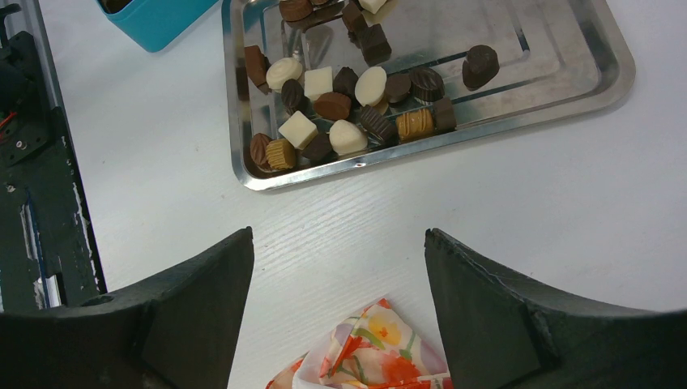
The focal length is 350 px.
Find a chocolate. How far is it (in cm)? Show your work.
Position in the image: (425, 79)
Edges: (424, 67), (430, 101)
Size in the image = √((430 - 424)² + (101 - 67)²) = 35 px
Physical size ≈ 3.1 cm
Distance from the camera = focal length · physical size / size in the image = 350 · 3.1 / 35 = 31.0 cm
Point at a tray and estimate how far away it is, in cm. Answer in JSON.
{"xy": [556, 40], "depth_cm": 30.0}
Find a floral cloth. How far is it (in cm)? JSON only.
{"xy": [375, 356], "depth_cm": 26.0}
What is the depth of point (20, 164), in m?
0.422
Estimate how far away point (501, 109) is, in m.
0.297
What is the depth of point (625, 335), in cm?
4.6
